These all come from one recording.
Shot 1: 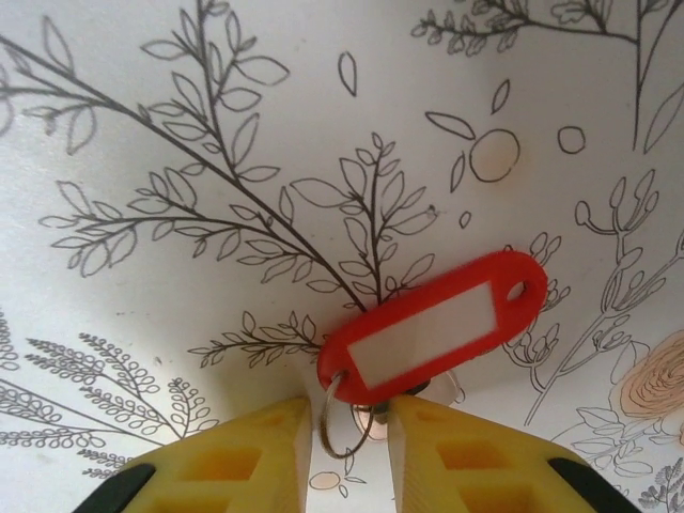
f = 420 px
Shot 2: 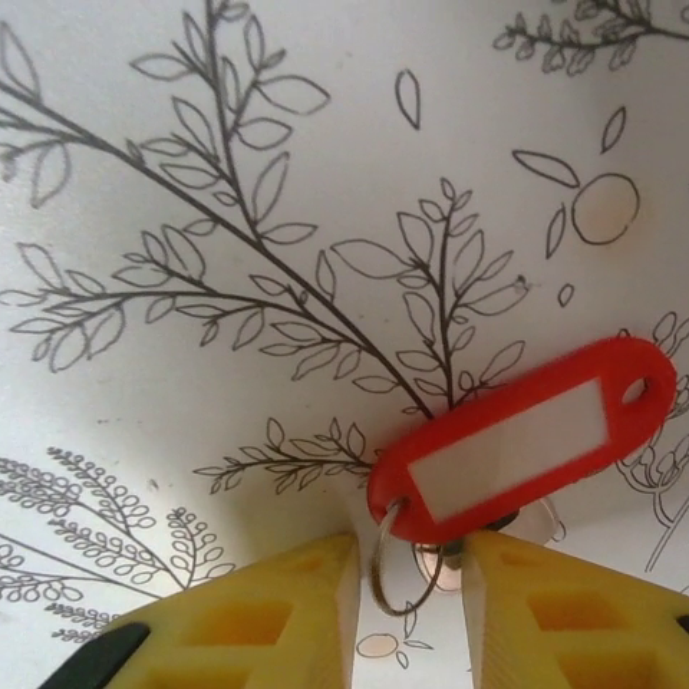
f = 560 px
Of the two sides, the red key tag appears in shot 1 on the right.
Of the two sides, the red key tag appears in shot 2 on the right.
